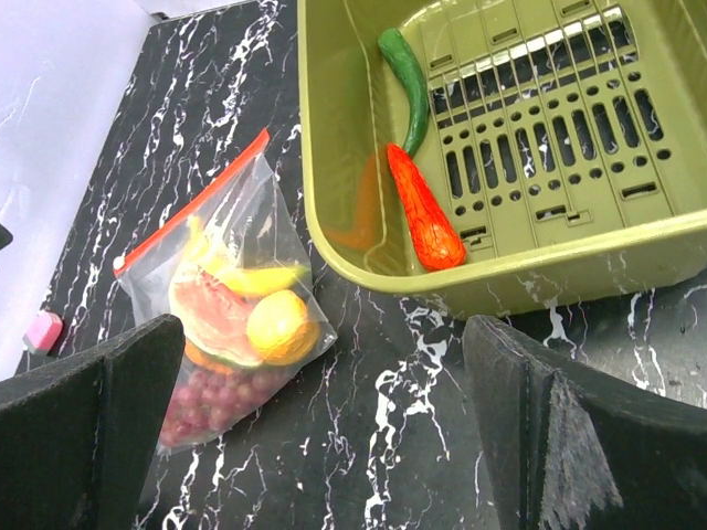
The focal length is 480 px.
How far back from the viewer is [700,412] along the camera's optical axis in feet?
0.238

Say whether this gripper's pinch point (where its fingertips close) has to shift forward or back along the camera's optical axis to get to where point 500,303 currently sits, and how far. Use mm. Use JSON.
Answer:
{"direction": "forward", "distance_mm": 171}

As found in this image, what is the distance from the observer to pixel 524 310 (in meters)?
0.352

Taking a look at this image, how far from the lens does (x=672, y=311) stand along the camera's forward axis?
13.57 inches

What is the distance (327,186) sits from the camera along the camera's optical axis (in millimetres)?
331

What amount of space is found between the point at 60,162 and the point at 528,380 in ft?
2.721

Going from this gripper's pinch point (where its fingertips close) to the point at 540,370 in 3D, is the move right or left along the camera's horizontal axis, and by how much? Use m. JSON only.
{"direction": "right", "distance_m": 0.047}

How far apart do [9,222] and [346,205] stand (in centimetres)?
60.2

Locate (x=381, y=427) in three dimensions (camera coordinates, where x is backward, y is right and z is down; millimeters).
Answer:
(-414, 24, 141)

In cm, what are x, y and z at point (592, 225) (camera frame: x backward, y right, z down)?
(-36.9, 18.4, -3.0)

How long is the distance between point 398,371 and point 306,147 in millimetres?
211

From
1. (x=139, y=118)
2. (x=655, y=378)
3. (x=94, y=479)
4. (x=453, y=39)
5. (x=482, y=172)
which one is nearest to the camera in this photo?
(x=94, y=479)

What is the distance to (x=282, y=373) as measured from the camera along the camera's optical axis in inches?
16.78

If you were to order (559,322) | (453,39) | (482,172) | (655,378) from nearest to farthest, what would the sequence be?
(655,378), (559,322), (482,172), (453,39)

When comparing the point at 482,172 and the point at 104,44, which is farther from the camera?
the point at 104,44

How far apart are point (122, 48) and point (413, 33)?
21.94 inches

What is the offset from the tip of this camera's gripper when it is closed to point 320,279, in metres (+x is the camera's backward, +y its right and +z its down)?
(-0.344, -0.024, -0.003)

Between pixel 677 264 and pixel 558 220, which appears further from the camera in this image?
pixel 558 220

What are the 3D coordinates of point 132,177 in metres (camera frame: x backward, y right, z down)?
(-0.702, -0.327, -0.129)

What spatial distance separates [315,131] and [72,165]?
59.1cm

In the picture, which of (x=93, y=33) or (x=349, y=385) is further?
(x=93, y=33)

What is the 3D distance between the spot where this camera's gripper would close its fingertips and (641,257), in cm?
19.3

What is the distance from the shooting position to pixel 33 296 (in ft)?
2.321

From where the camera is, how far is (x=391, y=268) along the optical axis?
38.5 centimetres

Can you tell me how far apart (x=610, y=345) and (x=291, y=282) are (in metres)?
0.281

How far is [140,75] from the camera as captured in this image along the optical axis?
2.566 feet

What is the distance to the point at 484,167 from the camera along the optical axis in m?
0.432
